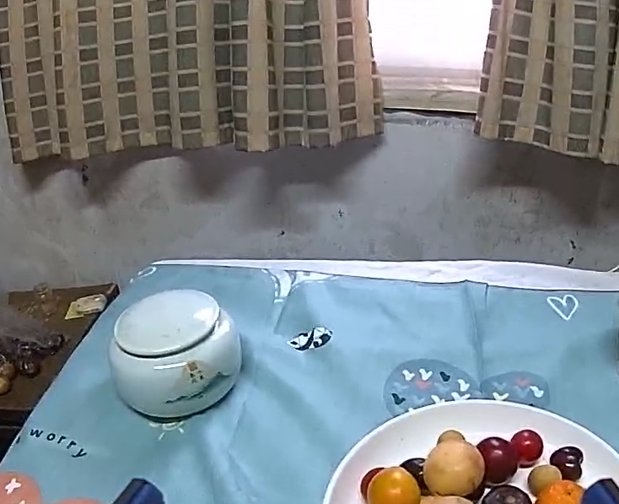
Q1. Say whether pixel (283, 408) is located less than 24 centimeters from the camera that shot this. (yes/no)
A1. No

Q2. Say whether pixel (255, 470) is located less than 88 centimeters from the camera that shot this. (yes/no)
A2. Yes

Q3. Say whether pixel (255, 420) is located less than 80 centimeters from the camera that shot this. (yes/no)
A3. Yes

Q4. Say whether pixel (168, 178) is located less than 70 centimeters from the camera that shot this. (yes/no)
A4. No

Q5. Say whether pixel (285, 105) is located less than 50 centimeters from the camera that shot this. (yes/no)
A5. No

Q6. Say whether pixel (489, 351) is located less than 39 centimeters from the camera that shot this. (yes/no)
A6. No

